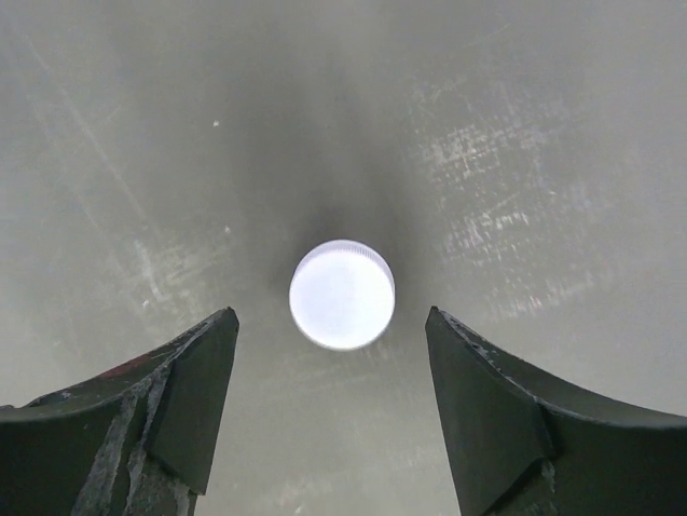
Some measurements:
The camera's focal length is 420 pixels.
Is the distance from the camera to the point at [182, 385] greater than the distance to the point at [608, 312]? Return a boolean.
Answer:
false
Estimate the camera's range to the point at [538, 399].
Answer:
7.6 centimeters or so.
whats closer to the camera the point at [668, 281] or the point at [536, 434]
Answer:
It's the point at [536, 434].
